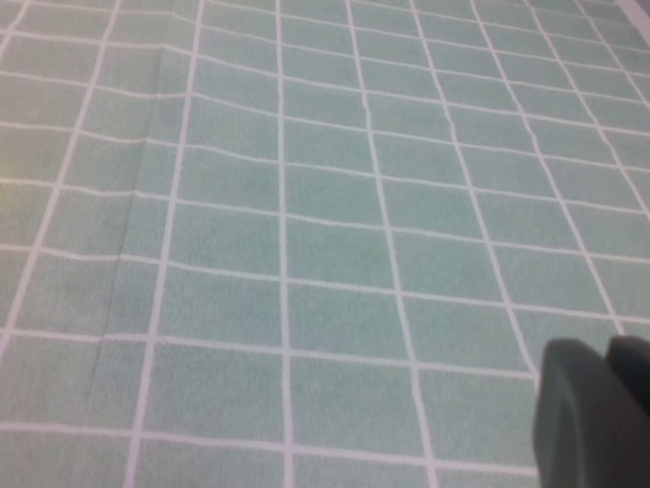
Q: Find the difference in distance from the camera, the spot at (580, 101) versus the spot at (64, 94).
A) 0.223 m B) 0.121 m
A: B
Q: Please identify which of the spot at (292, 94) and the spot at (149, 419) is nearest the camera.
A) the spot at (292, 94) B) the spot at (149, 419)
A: B
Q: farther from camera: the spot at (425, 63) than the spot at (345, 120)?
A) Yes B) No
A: A
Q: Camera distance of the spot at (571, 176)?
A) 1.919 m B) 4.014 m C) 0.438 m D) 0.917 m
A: C
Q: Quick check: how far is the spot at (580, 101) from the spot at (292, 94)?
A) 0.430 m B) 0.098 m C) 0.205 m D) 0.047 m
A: C
